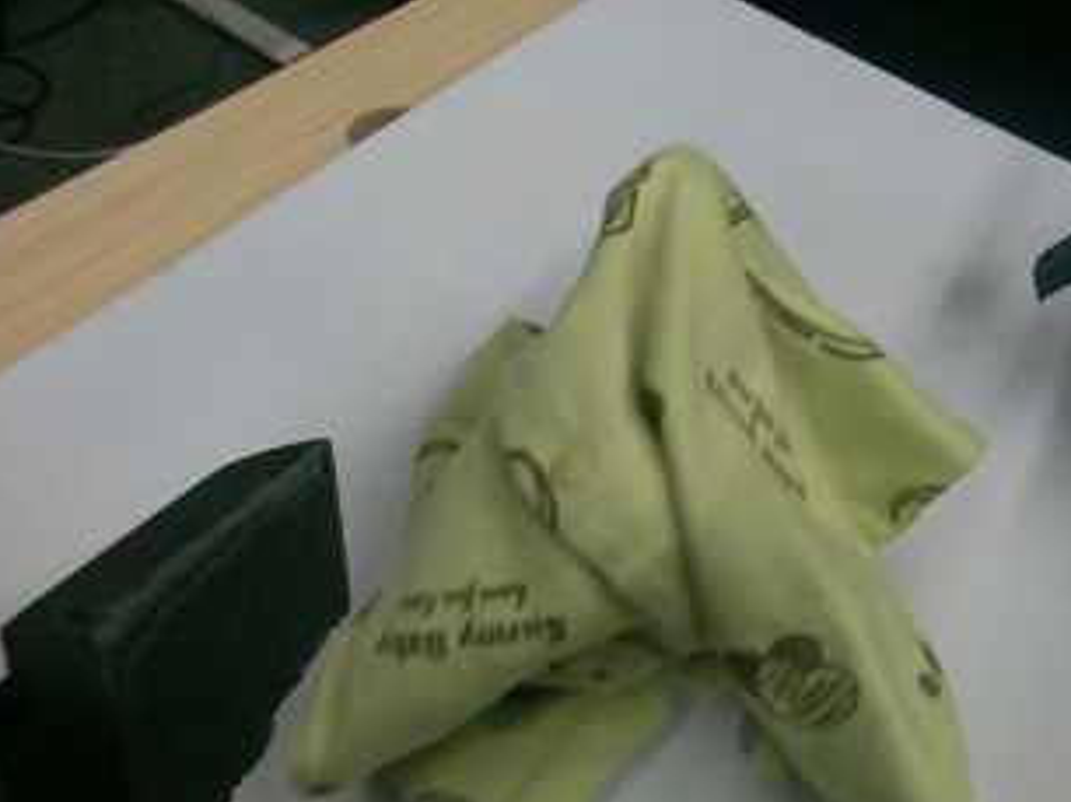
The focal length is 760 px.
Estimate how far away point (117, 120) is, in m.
1.28
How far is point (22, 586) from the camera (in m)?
0.25
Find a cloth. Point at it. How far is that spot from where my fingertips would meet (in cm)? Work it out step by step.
Where the fingertips would meet: at (716, 460), depth ~ 11.2 cm
Cloth: at (677, 523), depth ~ 17.5 cm
Forward = object depth - fingertip depth = 17.5 - 11.2 = 6.3 cm
Right of the fingertips ~ -0.3 cm
Down from the fingertips ~ 1.8 cm
Distance = sqrt(forward**2 + right**2 + down**2) = sqrt(6.3**2 + (-0.3)**2 + 1.8**2) = 6.6 cm
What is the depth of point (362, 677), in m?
0.19
